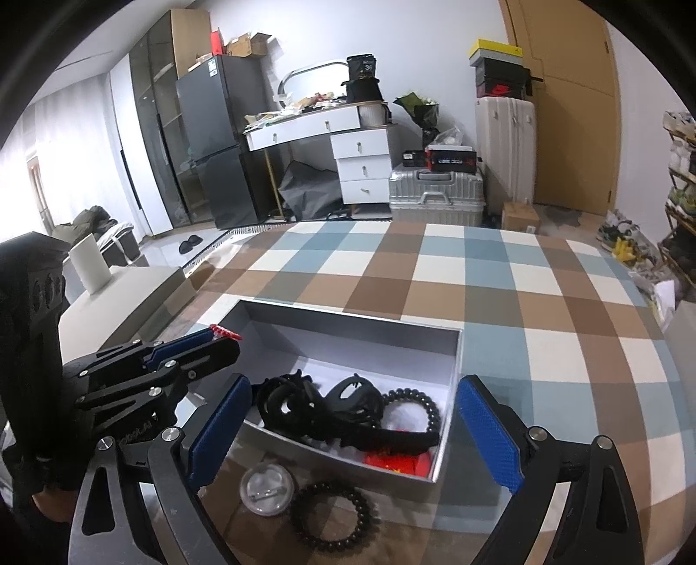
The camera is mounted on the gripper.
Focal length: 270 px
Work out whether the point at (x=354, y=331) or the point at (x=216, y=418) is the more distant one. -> The more distant is the point at (x=354, y=331).
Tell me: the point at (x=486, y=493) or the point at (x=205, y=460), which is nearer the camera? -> the point at (x=205, y=460)
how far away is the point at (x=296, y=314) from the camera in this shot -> 0.204 metres, roughly.
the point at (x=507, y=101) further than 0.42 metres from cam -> yes
